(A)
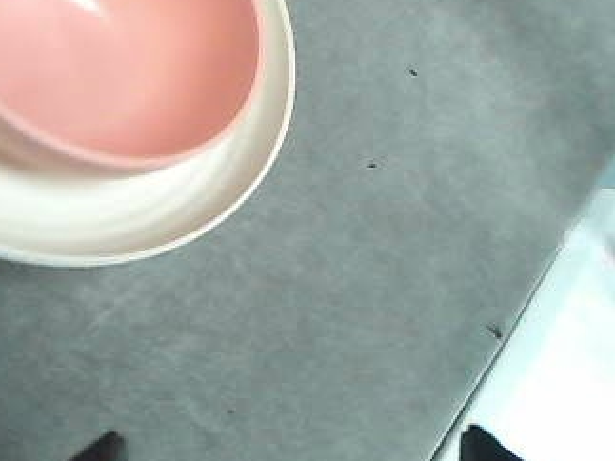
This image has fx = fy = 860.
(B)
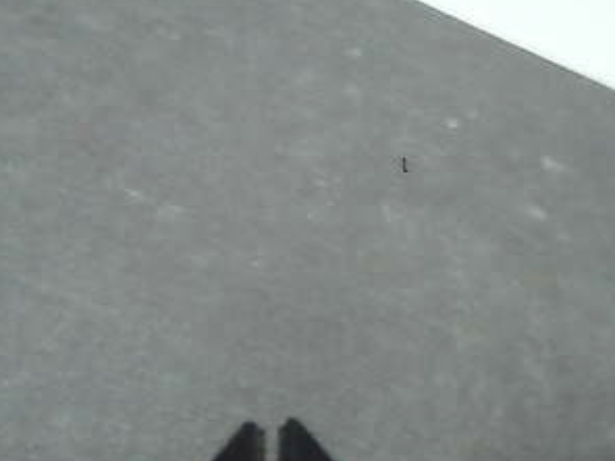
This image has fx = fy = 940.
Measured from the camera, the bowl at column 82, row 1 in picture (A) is 39.3 centimeters away.
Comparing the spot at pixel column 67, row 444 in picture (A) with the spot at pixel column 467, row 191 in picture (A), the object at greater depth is the spot at pixel column 467, row 191 in picture (A).
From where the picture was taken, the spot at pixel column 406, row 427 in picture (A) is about 38.6 centimeters away.
